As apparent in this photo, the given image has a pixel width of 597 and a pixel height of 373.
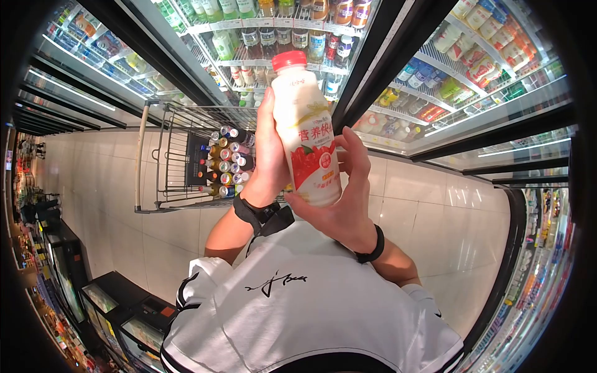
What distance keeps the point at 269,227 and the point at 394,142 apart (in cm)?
113.4

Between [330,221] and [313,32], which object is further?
[313,32]

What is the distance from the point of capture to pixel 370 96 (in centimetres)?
53.4

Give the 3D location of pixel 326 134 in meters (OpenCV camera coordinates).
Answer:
(0.039, -0.052, 0.214)

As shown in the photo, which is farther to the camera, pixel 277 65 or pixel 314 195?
pixel 314 195

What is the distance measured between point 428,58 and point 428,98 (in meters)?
0.27

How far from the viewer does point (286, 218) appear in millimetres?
291

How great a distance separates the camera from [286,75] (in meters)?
0.19

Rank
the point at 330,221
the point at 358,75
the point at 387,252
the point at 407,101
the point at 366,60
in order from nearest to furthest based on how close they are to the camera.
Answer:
1. the point at 330,221
2. the point at 387,252
3. the point at 366,60
4. the point at 358,75
5. the point at 407,101

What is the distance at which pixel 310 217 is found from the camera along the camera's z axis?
22.9 centimetres

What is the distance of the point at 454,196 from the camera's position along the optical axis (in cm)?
282.8

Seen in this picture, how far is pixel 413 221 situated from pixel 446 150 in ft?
2.74

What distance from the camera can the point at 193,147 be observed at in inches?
33.35

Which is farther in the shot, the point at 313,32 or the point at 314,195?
the point at 313,32

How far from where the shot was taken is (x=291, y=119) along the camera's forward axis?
19.9 centimetres

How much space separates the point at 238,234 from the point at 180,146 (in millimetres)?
671

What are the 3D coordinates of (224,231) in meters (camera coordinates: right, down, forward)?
(-0.127, 0.096, 0.330)

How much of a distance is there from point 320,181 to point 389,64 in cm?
37.2

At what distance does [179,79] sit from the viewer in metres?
0.54

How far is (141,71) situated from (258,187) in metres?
1.11

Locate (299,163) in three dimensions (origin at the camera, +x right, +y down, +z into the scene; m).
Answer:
(0.008, -0.020, 0.221)

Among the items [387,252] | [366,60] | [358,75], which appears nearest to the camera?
[387,252]

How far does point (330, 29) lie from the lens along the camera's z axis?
1.507 feet
